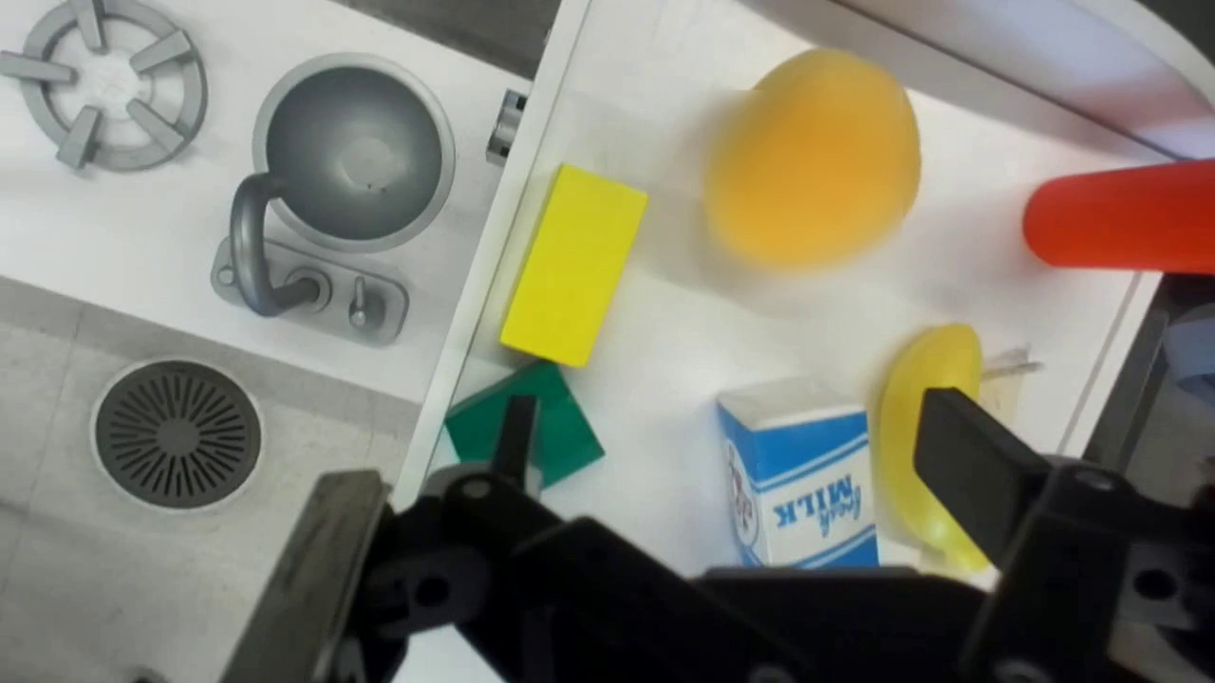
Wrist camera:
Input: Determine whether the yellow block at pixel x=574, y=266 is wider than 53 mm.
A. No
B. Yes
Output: A. No
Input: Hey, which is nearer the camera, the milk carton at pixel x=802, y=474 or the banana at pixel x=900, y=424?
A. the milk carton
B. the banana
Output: A. the milk carton
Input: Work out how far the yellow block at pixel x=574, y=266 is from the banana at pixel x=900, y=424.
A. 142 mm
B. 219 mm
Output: A. 142 mm
